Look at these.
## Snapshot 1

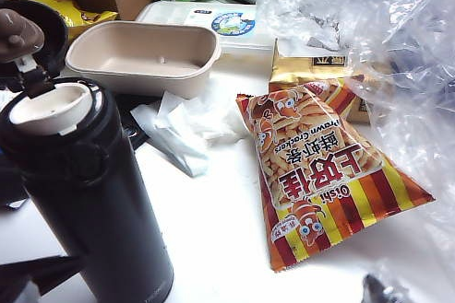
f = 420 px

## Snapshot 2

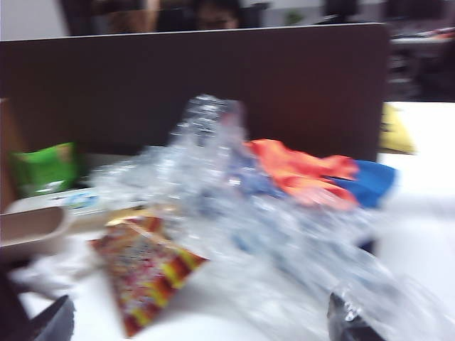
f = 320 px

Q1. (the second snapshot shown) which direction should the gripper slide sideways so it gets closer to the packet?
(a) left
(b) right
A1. a

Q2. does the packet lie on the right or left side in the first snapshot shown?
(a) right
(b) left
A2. a

